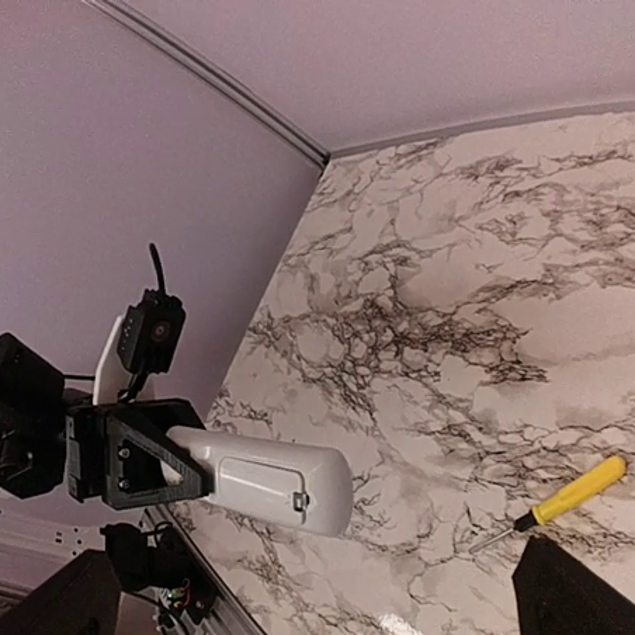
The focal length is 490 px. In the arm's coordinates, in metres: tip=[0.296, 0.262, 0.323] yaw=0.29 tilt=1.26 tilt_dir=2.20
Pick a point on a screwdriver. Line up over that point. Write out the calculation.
Screwdriver: at (597, 478)
Going straight down, the gripper lands at: (621, 585)
Error right in the image: about 0.002 m
Error up in the image: about 0.084 m
Image right, in the arm's axes = (cos(yaw), sin(yaw)) = (cos(0.29), sin(0.29)) = (0.958, 0.286)
Image up, in the arm's axes = (-sin(yaw), cos(yaw)) = (-0.286, 0.958)
Move = error right * image right + error up * image up = 0.002 * (0.958, 0.286) + 0.084 * (-0.286, 0.958) = (-0.022, 0.081) m
Target = tip + move = (0.296, 0.262) + (-0.022, 0.081) = (0.274, 0.343) m
Length of the move = sqrt((-0.022)^2 + 0.081^2) = 0.084 m
Lined up before the move (within 0.02 m)? 0.084 >= 0.02, so no
